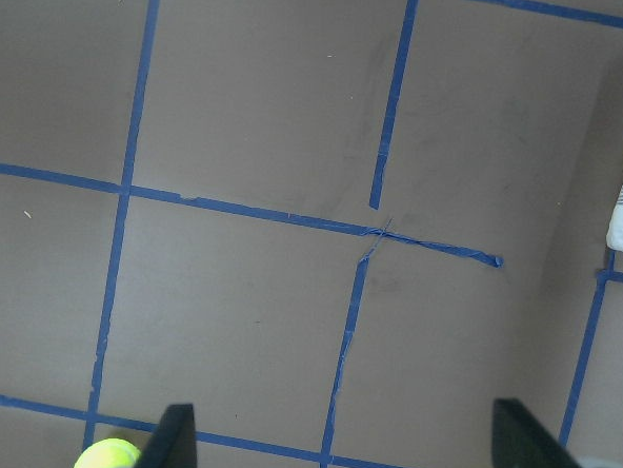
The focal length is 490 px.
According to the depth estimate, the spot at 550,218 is 48.1 cm from the camera.
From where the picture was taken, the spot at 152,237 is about 48.1 cm away.
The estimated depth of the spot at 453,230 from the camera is 48.2 cm.
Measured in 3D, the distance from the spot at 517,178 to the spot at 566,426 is 25.8 cm.
